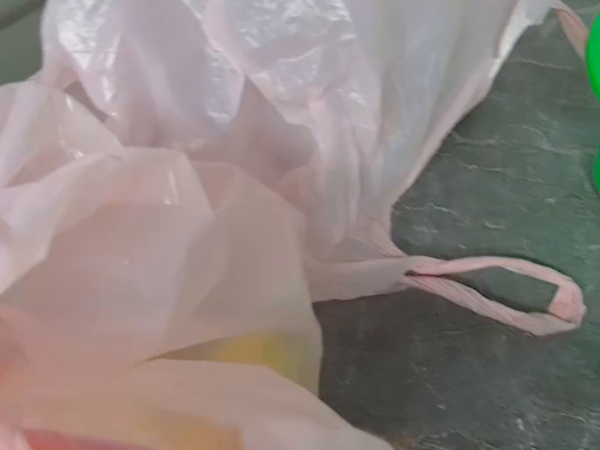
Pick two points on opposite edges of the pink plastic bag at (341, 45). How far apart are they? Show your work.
Physical size ~ 21.9 cm
Edge pixels: (43, 24), (506, 58)
Size in the image = sqrt((506 - 43)**2 + (58 - 24)**2) = 464 px
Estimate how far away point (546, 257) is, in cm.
35.2
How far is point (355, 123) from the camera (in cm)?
24.9
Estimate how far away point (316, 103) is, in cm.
24.7
